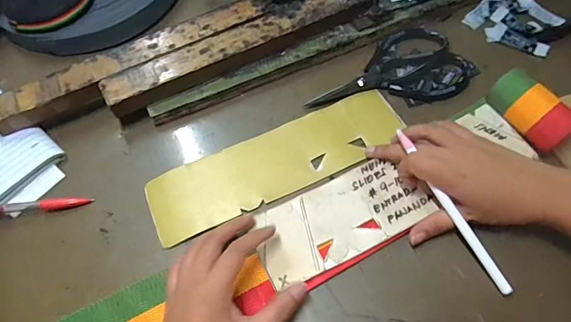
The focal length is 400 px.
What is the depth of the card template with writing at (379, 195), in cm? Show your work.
Edge pixels: (262, 260), (536, 155)
Real span ≈ 28.4 cm
Span in pixels = √((536 - 262)² + (260 - 155)²) = 293 px
Depth = focal length × real span / span in pixels = 400 × 28.4 / 293 = 38.8 cm
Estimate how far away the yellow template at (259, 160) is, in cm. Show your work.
Edge pixels: (152, 218), (393, 108)
Real span ≈ 27.3 cm
Span in pixels = √((393 - 152)² + (218 - 108)²) = 265 px
Depth = focal length × real span / span in pixels = 400 × 27.3 / 265 = 41.2 cm
